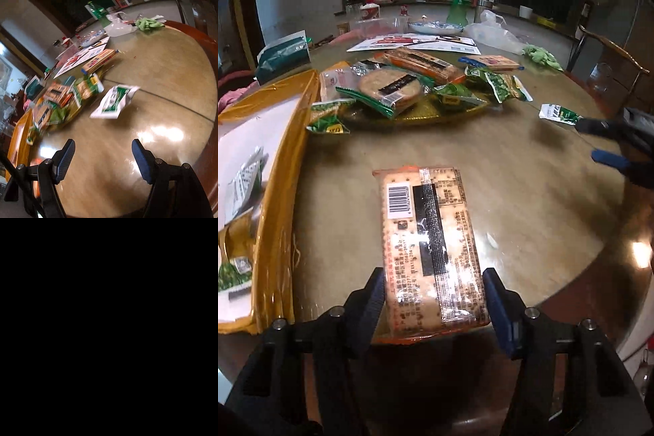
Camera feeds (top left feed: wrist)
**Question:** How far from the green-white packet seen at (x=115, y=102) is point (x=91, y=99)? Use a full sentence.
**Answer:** Going straight from point (x=91, y=99) to the green-white packet seen at (x=115, y=102) covers 0.116m.

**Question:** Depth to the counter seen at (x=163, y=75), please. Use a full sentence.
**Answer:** The range from the camera to the counter seen at (x=163, y=75) is 0.179m.

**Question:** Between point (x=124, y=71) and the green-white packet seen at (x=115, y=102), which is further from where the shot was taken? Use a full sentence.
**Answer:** In this photo, of the green-white packet seen at (x=115, y=102) and point (x=124, y=71), the more distant one is point (x=124, y=71).

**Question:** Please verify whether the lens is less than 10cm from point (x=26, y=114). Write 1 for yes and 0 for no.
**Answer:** 0

